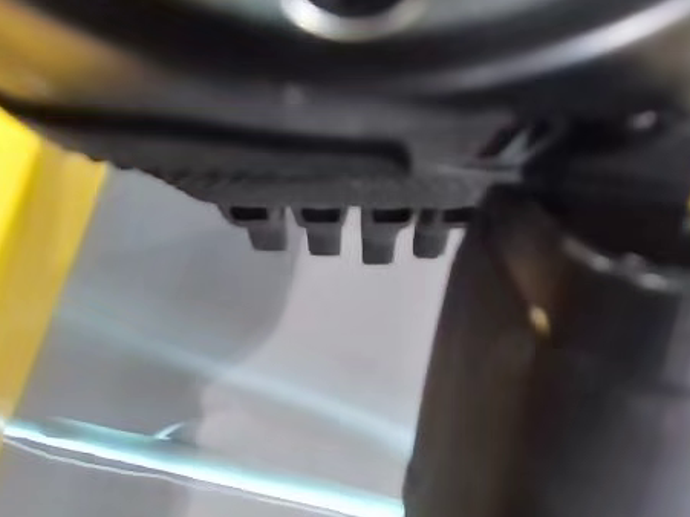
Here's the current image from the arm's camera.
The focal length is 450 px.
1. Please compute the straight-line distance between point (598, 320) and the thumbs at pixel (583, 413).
0.010 m.
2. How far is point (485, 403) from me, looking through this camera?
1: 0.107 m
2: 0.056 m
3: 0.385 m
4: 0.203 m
2
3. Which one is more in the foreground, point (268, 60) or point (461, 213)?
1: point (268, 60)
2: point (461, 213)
1
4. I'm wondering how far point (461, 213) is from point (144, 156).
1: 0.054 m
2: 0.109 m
1
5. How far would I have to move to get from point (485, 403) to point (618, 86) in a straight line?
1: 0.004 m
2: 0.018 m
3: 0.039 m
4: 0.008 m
3
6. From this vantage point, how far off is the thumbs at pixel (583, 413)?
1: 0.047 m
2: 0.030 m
1
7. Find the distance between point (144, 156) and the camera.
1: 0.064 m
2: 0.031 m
1
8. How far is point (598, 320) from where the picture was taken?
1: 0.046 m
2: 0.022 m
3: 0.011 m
1
